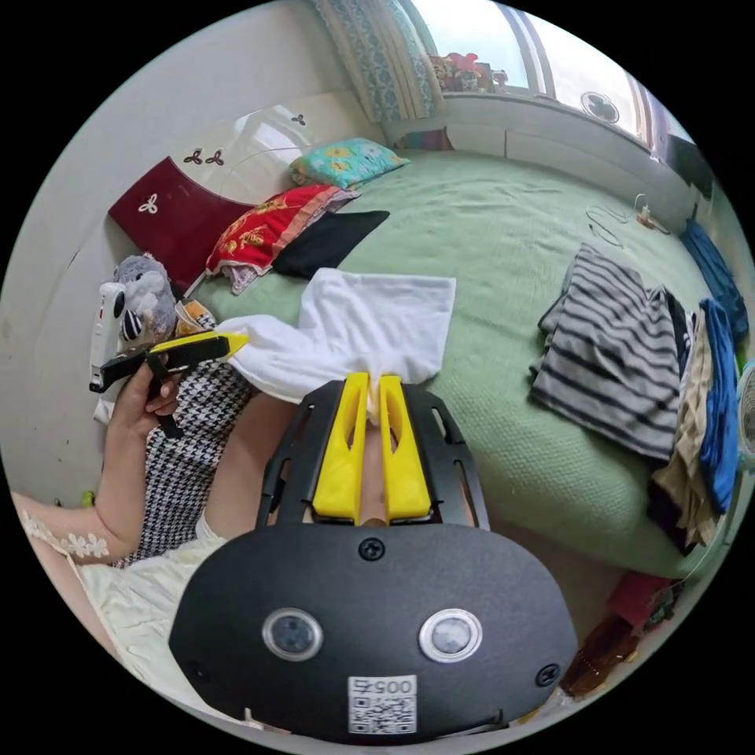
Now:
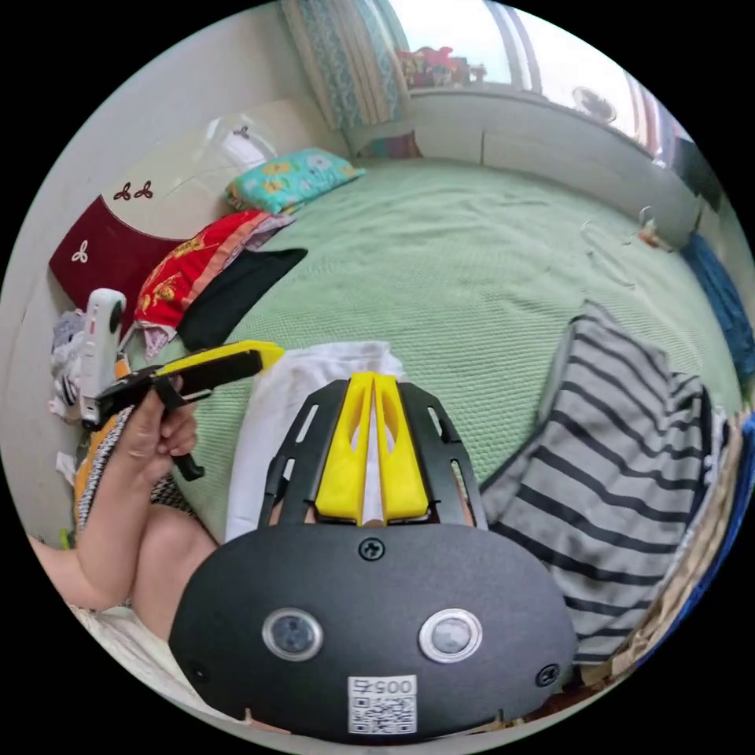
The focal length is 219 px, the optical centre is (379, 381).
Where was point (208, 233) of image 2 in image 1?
[288, 197]
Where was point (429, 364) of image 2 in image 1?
[498, 270]
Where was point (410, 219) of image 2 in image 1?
[463, 198]
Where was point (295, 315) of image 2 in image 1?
[400, 247]
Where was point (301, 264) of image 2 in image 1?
[389, 221]
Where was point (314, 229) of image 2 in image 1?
[384, 200]
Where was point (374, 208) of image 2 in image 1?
[431, 189]
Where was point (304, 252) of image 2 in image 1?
[386, 213]
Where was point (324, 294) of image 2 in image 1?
[419, 236]
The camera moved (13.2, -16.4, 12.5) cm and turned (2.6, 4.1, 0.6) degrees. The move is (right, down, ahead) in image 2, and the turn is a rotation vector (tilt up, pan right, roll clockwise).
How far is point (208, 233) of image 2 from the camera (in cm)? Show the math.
Same point in image 1: (288, 197)
Lens distortion: too large to triangulate
Estimated depth ≈ 42.1 cm
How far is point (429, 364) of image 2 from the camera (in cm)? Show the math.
Same point in image 1: (498, 270)
Lens distortion: too large to triangulate
Estimated depth ≈ 22.4 cm
